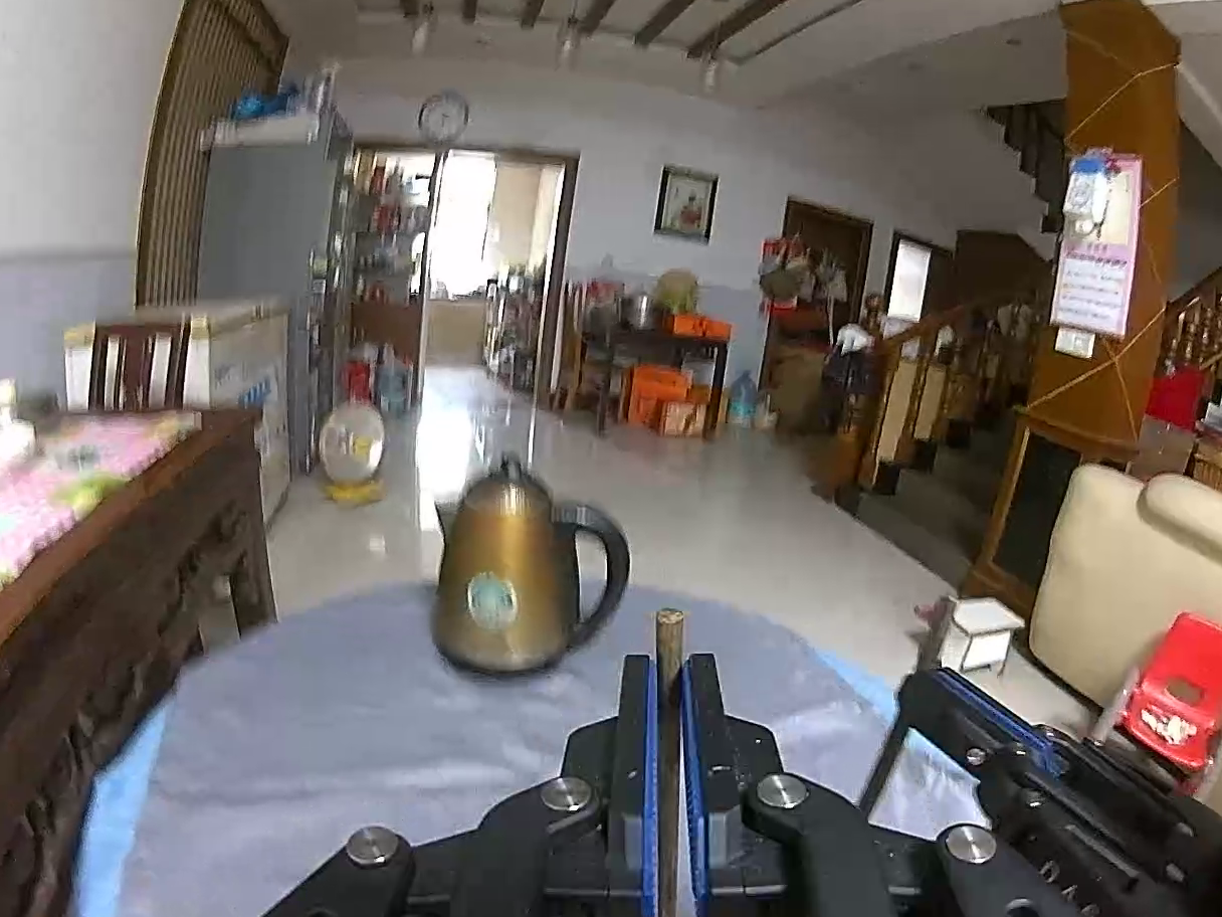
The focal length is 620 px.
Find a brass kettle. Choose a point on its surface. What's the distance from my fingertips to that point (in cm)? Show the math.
Where the fingertips would meet: pixel (656, 674), depth ≈ 13.1 cm
Brass kettle: pixel (511, 583), depth ≈ 61.6 cm
Forward = object depth − fingertip depth = 61.6 − 13.1 = 48.5 cm
Right of the fingertips ≈ -14.9 cm
Down from the fingertips ≈ 3.7 cm
Distance = √(forward² + right² + down²) = √(48.5² + (-14.9)² + 3.7²) = 50.9 cm
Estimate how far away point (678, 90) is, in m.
4.04
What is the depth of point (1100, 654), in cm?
157.4
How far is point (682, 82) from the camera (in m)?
3.86
